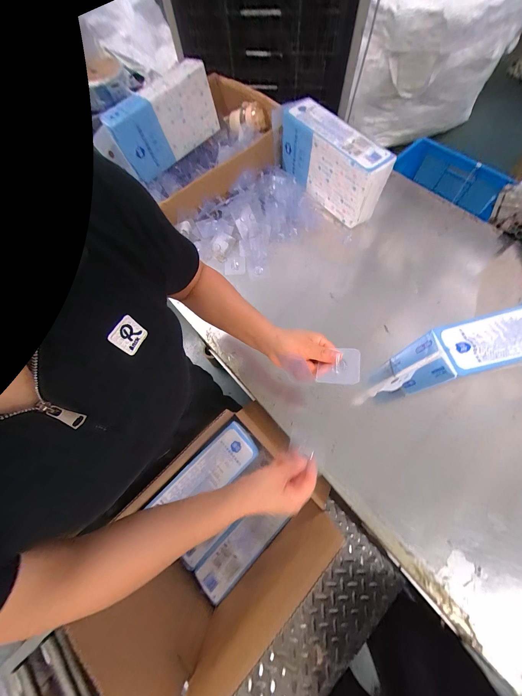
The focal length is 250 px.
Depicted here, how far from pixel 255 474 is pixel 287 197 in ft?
2.29

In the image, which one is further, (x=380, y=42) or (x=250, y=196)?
(x=380, y=42)

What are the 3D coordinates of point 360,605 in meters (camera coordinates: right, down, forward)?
(0.273, 0.703, 0.670)

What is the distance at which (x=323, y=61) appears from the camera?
30.62 inches

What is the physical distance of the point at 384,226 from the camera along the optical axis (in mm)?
965

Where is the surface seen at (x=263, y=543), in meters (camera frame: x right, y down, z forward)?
(0.006, 0.465, 0.584)

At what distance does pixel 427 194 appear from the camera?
752 mm

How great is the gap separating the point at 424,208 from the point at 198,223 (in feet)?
2.37

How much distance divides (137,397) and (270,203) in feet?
2.01

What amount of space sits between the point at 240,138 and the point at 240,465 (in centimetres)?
93.9

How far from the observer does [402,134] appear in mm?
1783

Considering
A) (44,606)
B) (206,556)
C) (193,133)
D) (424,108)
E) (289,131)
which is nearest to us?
(44,606)

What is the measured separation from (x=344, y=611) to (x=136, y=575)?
0.71 m

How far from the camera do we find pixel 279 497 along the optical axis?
335 mm

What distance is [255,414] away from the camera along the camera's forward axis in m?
0.56

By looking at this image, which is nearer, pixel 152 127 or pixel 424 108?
pixel 152 127

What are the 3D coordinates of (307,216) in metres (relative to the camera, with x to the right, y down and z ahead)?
(0.131, -0.374, 0.696)

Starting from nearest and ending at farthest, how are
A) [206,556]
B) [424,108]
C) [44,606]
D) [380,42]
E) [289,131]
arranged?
[44,606]
[206,556]
[289,131]
[380,42]
[424,108]

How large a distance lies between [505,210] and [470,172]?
0.52 m

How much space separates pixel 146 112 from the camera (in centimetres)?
66.1

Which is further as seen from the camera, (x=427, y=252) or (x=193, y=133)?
(x=427, y=252)

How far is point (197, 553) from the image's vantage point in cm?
58.5

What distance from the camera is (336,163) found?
591mm
